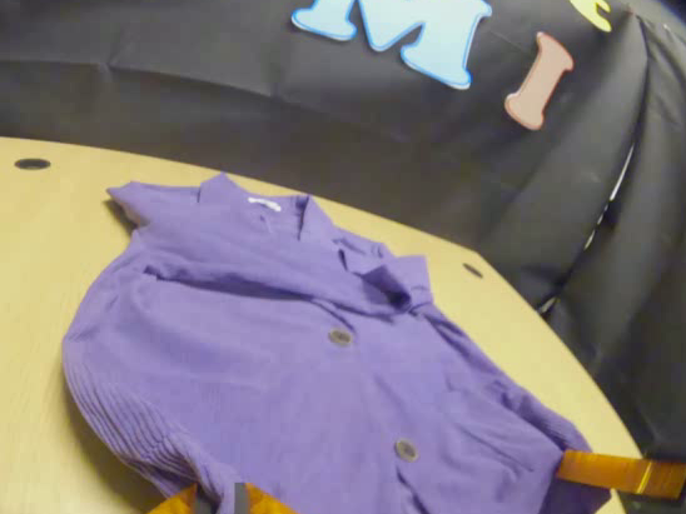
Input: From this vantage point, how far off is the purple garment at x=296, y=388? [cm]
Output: 31.0 cm
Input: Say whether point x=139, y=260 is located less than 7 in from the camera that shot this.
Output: no
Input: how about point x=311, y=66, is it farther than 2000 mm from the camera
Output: no
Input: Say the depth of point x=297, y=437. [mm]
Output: 266 mm
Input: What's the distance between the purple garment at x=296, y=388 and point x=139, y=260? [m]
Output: 0.213 m
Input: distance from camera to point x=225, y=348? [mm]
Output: 307 mm
